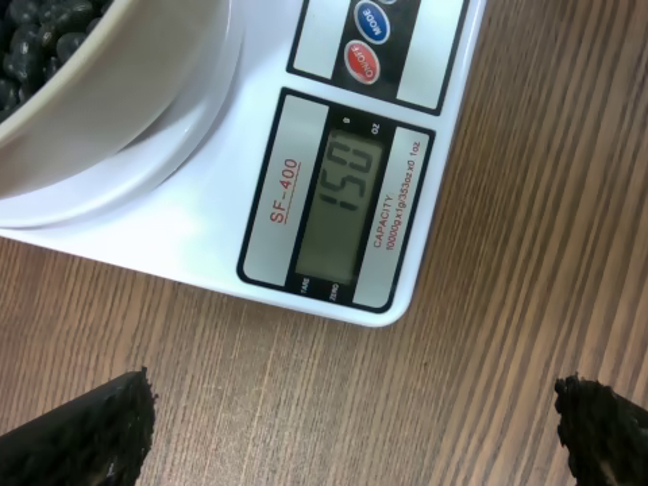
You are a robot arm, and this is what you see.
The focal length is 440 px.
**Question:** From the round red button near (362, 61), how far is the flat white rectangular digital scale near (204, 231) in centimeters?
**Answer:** The round red button near (362, 61) and the flat white rectangular digital scale near (204, 231) sit about 8.0 cm from each other.

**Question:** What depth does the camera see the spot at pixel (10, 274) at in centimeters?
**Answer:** The camera is separated from the spot at pixel (10, 274) by 18.6 cm.

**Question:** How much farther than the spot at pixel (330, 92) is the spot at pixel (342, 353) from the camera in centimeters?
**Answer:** The extra depth of the spot at pixel (342, 353) over the spot at pixel (330, 92) is 2.3 cm.

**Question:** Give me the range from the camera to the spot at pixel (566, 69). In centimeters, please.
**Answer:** From the lens, the spot at pixel (566, 69) is about 16.1 cm away.

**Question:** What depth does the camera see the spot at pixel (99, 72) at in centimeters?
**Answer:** The spot at pixel (99, 72) has a depth from the camera of 7.6 cm.

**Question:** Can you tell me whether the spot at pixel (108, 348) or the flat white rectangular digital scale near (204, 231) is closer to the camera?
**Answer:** Looking at the spot at pixel (108, 348) and the flat white rectangular digital scale near (204, 231), the camera sits closer to the flat white rectangular digital scale near (204, 231).

